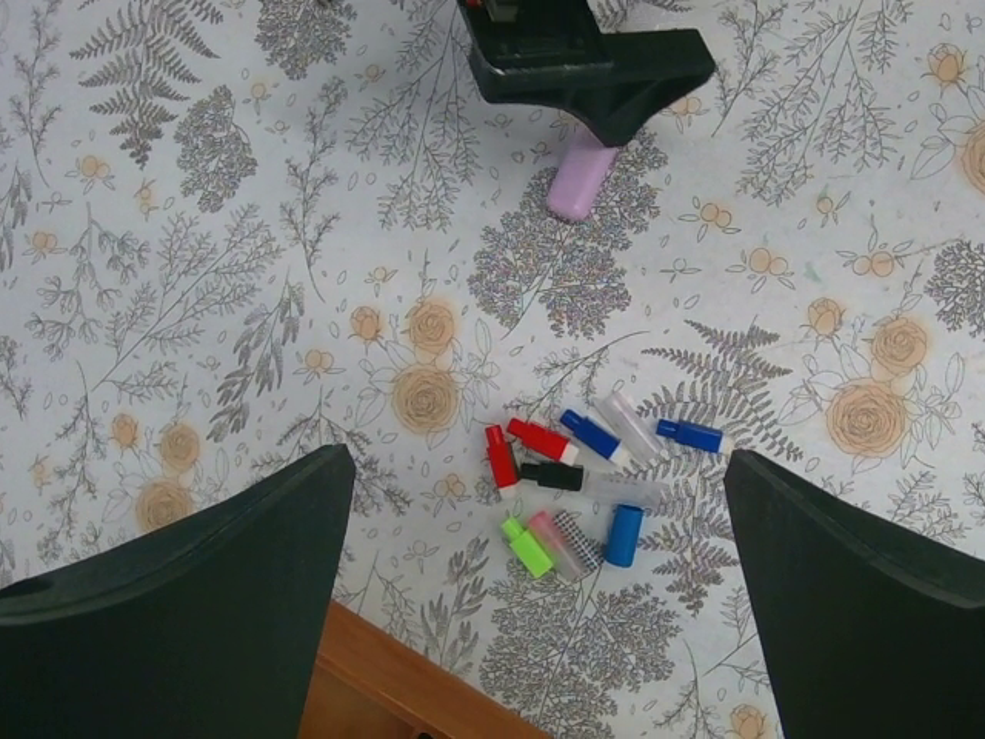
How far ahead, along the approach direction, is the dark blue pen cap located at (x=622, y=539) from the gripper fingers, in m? 0.076
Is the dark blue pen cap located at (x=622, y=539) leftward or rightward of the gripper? right
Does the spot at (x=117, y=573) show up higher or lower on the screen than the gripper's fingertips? lower
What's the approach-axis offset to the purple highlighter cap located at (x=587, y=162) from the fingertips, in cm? 22.5
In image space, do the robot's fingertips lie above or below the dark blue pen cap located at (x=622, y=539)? above
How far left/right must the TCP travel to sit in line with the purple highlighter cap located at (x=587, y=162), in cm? right: 2.1
